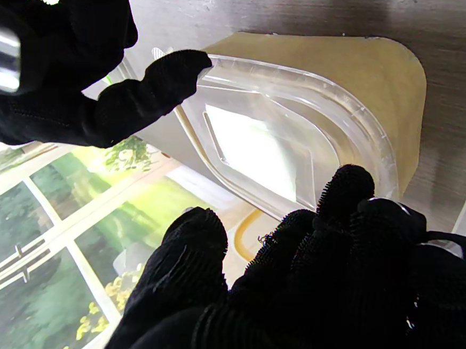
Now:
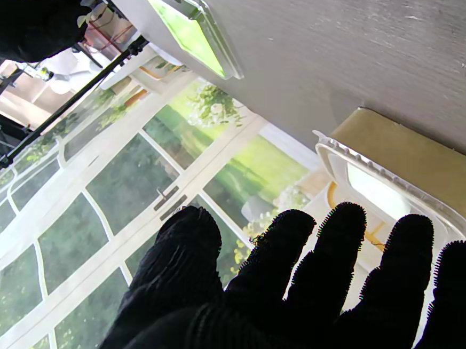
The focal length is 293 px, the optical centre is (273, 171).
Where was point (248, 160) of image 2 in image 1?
[143, 203]
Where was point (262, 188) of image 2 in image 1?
[151, 231]
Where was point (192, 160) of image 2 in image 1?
[76, 209]
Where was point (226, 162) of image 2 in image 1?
[116, 207]
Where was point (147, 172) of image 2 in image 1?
[14, 225]
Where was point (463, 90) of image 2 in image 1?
out of view
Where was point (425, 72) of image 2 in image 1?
out of view
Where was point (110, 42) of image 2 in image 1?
hidden
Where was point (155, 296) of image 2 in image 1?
on the gripper
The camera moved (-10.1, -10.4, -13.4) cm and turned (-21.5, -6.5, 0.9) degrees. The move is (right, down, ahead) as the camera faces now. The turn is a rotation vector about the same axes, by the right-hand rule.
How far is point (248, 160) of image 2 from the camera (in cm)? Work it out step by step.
In image 1: (143, 203)
Lens distortion: small
With the camera's turn undone = (143, 203) rotated by (21.5, 6.5, -0.9) degrees = (178, 94)
Shift in x = 178 - 248 = -70 px
Pixels from centre = 178 - 273 = -95 px
Depth = (focal length * move right - pixels from centre * move ahead) / shift = (293 * (-10.1) - (-95) * (-13.4)) / (-70) = (-2959.3 - 1273) / (-70) = -4232.3 / (-70) = 60.5 cm
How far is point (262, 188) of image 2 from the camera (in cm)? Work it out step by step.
In image 1: (151, 231)
Lens distortion: small
With the camera's turn undone = (151, 231) rotated by (21.5, 6.5, -0.9) degrees = (189, 121)
Shift in x = 189 - 262 = -73 px
Pixels from centre = 189 - 273 = -84 px
Depth = (focal length * move right - pixels from centre * move ahead) / shift = (293 * (-10.1) - (-84) * (-13.4)) / (-73) = (-2959.3 - 1125.6) / (-73) = -4084.9 / (-73) = 56.0 cm
